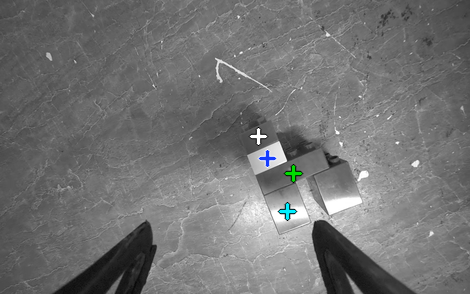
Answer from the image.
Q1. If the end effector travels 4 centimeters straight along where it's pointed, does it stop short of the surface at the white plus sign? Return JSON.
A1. {"value": true}

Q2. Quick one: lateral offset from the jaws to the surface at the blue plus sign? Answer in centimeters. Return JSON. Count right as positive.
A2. {"right_cm": 2.9}

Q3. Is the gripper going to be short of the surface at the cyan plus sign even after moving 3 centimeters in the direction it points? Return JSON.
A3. {"value": true}

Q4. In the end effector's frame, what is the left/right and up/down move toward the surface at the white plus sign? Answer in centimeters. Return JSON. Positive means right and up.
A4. {"right_cm": 2.1, "up_cm": 2.5}

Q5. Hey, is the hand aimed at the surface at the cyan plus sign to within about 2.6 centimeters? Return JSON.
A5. {"value": false}

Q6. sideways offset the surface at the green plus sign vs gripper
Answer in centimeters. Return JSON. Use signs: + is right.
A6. {"right_cm": 5.2}

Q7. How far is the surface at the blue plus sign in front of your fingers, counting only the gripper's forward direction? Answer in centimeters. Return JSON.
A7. {"value_cm": 6.3}

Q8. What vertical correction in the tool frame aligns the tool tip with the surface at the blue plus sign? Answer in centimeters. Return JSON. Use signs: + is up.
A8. {"up_cm": 0.9}

